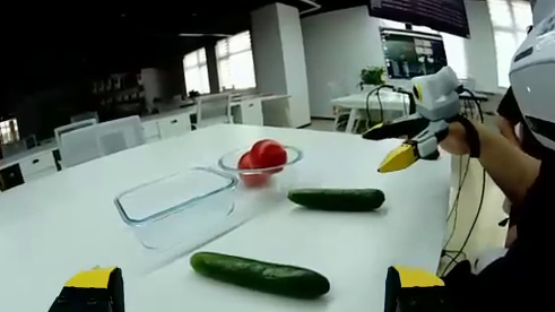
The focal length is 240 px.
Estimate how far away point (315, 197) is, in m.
0.367
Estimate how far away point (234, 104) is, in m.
3.129
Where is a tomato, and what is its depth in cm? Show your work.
Location: (269, 154)
Edge pixels: (250, 153), (286, 153)
Span in pixels = 286 - 250 = 36 px
True span ≈ 6.4 cm
Depth = focal length × true span / span in pixels = 240 × 6.4 / 36 = 42.7 cm
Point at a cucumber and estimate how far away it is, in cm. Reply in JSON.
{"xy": [294, 282], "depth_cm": 20.2}
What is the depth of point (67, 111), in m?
2.872
